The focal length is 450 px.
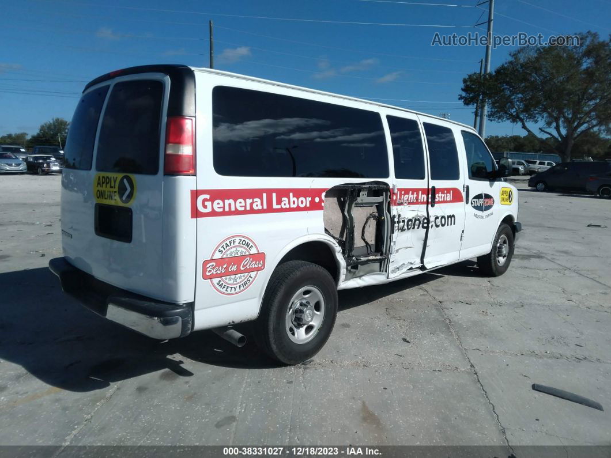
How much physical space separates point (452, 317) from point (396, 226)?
135 cm

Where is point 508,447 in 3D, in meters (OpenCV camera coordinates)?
(1.32, 1.42, 2.94)

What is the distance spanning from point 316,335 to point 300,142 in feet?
5.45

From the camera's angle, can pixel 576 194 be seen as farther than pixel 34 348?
Yes

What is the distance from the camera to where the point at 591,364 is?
4.13 metres

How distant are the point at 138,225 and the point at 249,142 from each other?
0.99 metres

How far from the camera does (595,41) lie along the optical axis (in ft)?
116

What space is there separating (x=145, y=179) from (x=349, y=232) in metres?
1.98

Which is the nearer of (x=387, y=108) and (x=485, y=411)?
(x=485, y=411)

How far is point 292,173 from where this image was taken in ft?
12.0

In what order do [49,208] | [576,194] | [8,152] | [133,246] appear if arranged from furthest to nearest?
[8,152], [576,194], [49,208], [133,246]

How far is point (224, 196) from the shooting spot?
124 inches

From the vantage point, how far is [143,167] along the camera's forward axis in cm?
312

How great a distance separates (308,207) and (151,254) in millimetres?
1327

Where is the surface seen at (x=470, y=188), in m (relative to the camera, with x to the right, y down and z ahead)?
(2.18, -0.54, 6.01)

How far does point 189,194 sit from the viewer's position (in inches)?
117

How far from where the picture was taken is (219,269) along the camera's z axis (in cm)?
318

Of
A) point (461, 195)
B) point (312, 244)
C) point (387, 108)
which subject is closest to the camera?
point (312, 244)

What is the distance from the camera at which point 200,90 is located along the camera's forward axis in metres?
3.09

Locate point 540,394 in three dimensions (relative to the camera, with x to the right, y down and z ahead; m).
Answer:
(1.87, 1.32, 3.59)

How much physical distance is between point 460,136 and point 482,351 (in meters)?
2.92

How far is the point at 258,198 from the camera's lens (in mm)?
3383

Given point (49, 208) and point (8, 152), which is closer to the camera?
point (49, 208)
